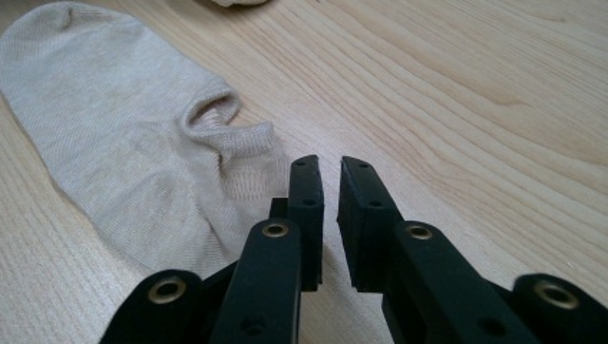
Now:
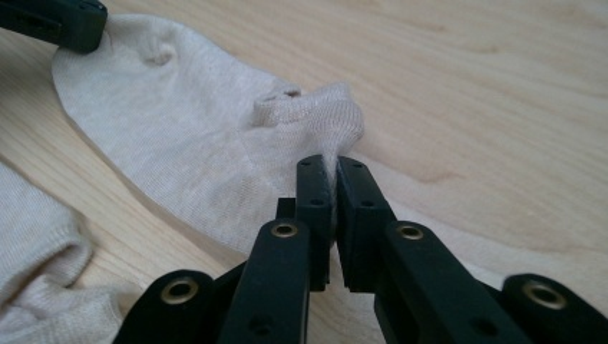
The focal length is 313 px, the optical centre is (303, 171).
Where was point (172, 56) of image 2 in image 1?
out of view
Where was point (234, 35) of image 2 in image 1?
out of view
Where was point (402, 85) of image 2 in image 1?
[482, 34]
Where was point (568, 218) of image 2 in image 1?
out of view
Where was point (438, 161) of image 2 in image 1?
[509, 91]
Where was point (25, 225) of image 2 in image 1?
[183, 83]
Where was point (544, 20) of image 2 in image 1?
out of view
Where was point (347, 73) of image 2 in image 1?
[436, 19]
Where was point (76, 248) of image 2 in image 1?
[226, 103]
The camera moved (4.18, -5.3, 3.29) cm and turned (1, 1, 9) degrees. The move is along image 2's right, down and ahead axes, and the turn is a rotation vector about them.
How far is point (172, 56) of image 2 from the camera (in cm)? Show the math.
In image 1: out of view, so can't triangulate
Estimated depth ≈ 16.8 cm
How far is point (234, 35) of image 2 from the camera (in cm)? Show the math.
In image 1: out of view, so can't triangulate
Estimated depth ≈ 18.6 cm
